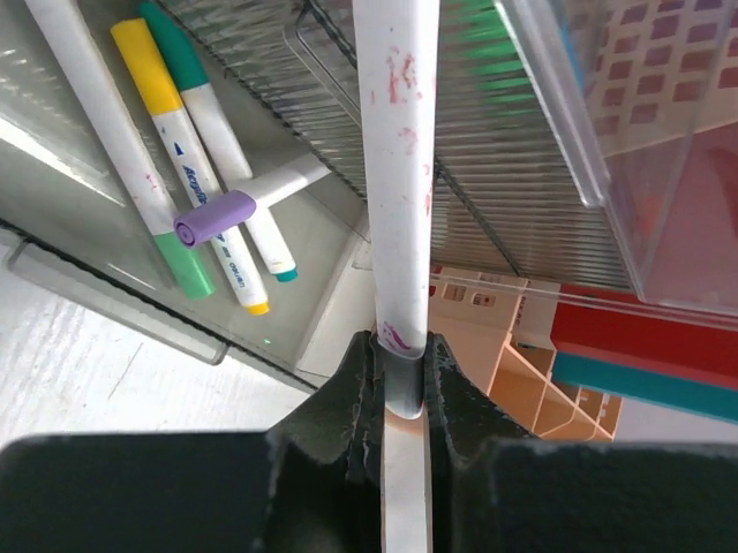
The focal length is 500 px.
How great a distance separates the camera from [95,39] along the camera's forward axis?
177 mm

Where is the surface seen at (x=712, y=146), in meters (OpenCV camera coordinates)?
(0.089, -0.034, 0.121)

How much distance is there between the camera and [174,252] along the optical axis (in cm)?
20.1

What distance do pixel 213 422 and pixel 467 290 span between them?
151 mm

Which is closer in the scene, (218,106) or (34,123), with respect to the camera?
(34,123)

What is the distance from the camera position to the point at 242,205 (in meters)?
0.199

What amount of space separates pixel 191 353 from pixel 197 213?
52 millimetres

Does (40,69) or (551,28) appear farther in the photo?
(40,69)

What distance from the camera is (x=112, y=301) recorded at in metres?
0.148

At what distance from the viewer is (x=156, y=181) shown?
188mm

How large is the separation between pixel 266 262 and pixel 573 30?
17.0cm

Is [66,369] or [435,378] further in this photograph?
[66,369]

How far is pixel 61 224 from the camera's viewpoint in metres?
0.187

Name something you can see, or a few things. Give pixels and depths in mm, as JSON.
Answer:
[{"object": "white marker", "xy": [397, 173], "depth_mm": 90}]

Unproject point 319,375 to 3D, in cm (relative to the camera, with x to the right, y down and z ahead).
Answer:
(-2.8, 5.7, 29.2)

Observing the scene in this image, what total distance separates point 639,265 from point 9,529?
0.634 ft

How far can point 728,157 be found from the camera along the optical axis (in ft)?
0.401

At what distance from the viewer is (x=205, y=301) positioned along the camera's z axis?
9.16 inches
